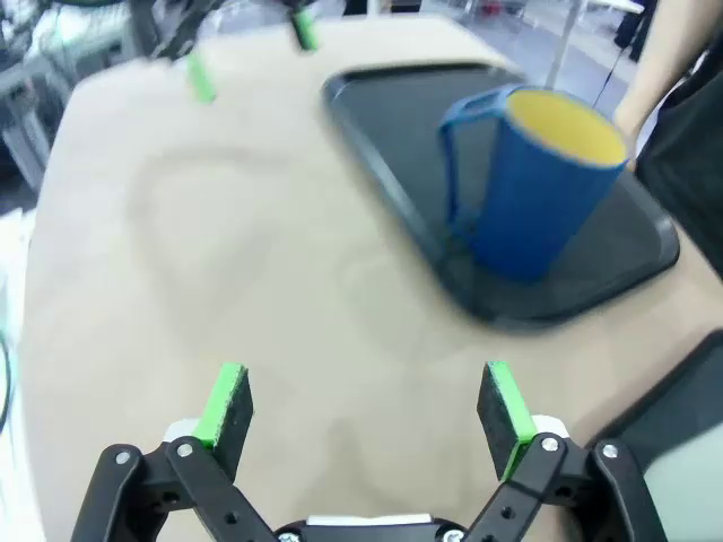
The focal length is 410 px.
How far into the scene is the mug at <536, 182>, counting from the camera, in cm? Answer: Roughly 20.4 cm
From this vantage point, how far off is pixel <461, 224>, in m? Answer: Roughly 0.302 m
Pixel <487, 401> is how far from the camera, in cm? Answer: Roughly 12.9 cm
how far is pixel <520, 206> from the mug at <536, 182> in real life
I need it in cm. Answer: Roughly 2.2 cm
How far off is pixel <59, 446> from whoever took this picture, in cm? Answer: Roughly 19.0 cm
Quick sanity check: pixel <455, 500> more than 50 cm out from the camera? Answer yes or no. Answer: No
